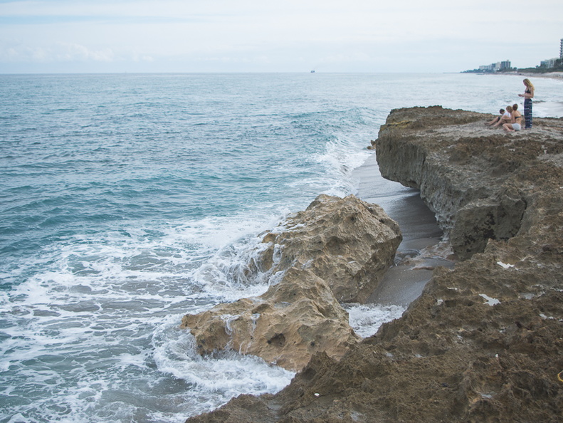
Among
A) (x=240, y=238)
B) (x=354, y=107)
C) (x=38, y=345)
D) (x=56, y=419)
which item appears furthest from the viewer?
(x=354, y=107)

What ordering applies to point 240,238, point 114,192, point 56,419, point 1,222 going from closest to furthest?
1. point 56,419
2. point 240,238
3. point 1,222
4. point 114,192

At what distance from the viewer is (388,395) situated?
3.03 meters

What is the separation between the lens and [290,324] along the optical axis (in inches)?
218

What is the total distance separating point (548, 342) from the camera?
134 inches

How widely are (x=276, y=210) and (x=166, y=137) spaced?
1682 centimetres

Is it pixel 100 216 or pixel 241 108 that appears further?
pixel 241 108

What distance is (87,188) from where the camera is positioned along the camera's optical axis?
15859 millimetres

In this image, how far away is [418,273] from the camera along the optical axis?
774cm

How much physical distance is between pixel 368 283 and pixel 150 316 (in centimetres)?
346

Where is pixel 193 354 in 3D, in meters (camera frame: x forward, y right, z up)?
(5.88, -1.12, -1.81)

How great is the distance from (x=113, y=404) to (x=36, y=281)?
4.47 m

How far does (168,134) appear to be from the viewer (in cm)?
2888

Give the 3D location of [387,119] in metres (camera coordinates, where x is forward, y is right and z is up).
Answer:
(14.62, 3.33, 2.87)

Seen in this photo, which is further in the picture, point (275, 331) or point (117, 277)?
point (117, 277)

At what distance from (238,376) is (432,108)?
41.2ft

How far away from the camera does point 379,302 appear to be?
7.11 metres

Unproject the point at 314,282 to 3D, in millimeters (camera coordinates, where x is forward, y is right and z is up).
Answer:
(6184, 435, -941)

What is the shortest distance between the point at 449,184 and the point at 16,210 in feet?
38.2

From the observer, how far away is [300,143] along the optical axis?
2481cm

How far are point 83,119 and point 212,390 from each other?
114 feet

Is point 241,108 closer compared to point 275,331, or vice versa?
point 275,331

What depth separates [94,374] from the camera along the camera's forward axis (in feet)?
19.2
